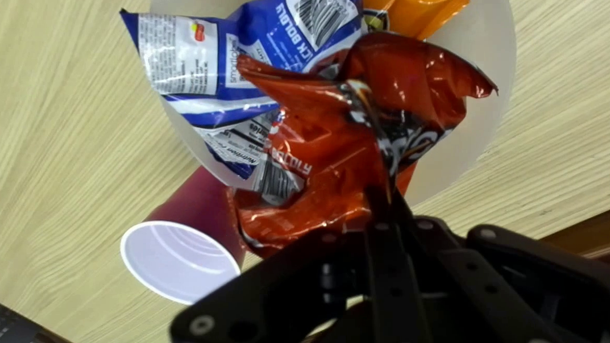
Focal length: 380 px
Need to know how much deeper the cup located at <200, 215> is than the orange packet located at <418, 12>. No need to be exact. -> The difference in camera distance, the cup located at <200, 215> minus the orange packet located at <418, 12>, is 7cm.
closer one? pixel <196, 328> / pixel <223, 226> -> Of the two, pixel <196, 328> and pixel <223, 226>, the one nearest the camera is pixel <196, 328>.
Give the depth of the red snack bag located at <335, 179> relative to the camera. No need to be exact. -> Measured from the camera, the red snack bag located at <335, 179> is 15cm away.
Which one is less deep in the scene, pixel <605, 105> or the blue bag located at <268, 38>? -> Comparing pixel <605, 105> and the blue bag located at <268, 38>, the smaller distance from the camera belongs to the blue bag located at <268, 38>.
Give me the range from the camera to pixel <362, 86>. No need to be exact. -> The estimated depth of pixel <362, 86> from the camera is 14cm.
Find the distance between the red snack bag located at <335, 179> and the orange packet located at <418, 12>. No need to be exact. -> The estimated distance from the orange packet located at <418, 12> to the red snack bag located at <335, 179> is 11cm.
